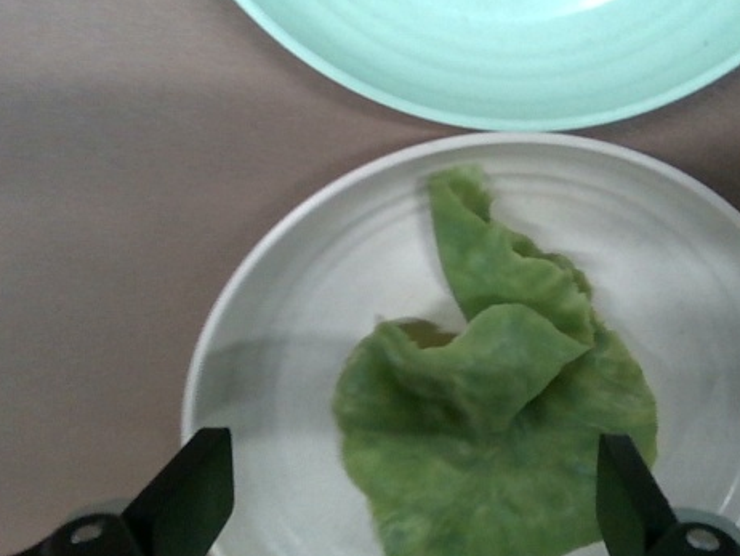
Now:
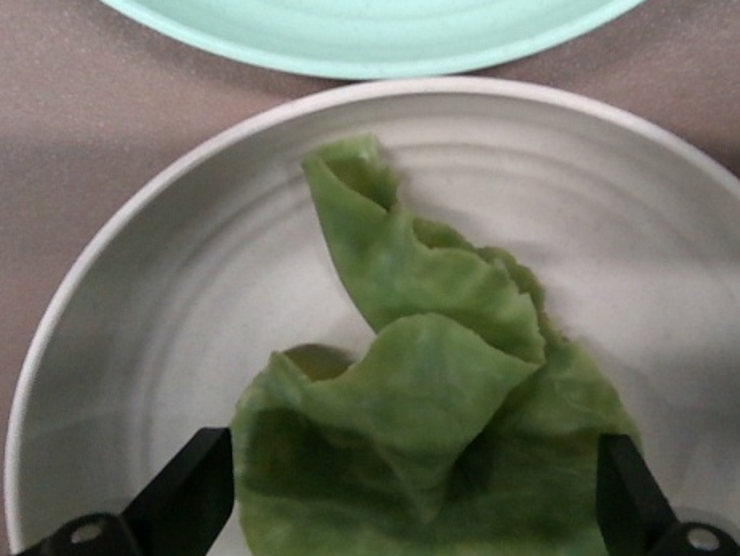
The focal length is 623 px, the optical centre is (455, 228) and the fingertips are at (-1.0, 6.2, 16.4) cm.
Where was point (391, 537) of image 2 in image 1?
[457, 467]
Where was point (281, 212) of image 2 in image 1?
[398, 215]
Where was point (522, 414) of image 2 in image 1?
[570, 380]
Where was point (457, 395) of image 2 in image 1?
[528, 364]
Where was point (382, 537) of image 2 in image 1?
[449, 467]
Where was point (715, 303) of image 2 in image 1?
[721, 310]
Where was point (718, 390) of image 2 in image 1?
[716, 374]
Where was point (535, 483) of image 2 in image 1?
[572, 433]
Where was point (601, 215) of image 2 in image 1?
[641, 236]
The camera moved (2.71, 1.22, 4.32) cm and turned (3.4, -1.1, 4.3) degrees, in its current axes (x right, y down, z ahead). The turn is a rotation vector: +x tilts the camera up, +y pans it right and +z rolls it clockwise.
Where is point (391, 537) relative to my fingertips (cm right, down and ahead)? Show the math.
Same point in image 1: (457, 467)
Lens distortion: small
With the camera's turn undone = (457, 467) rotated by (-3.4, 1.1, -4.3) degrees = (489, 509)
Shift in x = 489 - 391 = 98 px
Pixels from centre = 489 - 455 = 34 px
Depth = (focal length * move right - pixels from centre * move ahead) / shift = (623 * 2.71 - 34 * 4.32) / 98 = (1688.33 - 146.88) / 98 = 1541.45 / 98 = 15.7 cm
Right of the camera = (x - centre x) * depth / focal length = (391 - 455) * 15.7 / 623 = -1.6 cm
Down from the camera = (y - centre y) * depth / focal length = (537 - 228) * 15.7 / 623 = 7.8 cm
Offset = (right, down, depth) - fingertips = (-1.6, 7.8, 15.7) - (-1.0, 6.2, 16.4) = (-0.6, 1.6, -0.7) cm
Between the fingers? maybe
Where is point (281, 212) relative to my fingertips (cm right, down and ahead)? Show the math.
Same point in image 1: (398, 215)
Lens distortion: small
With the camera's turn undone = (398, 215) rotated by (-3.4, 1.1, -4.3) degrees = (411, 256)
Shift in x = 411 - 281 = 130 px
Pixels from centre = 411 - 455 = -44 px
Depth = (focal length * move right - pixels from centre * move ahead) / shift = (623 * 2.71 - (-44) * 4.32) / 130 = (1688.33 - (-190.08)) / 130 = 1878.41 / 130 = 14.4 cm
Right of the camera = (x - centre x) * depth / focal length = (281 - 455) * 14.4 / 623 = -4.0 cm
Down from the camera = (y - centre y) * depth / focal length = (212 - 228) * 14.4 / 623 = -0.4 cm
Offset = (right, down, depth) - fingertips = (-4.0, -0.4, 14.4) - (-1.0, 6.2, 16.4) = (-3.0, -6.6, -2.0) cm
Between the fingers? no
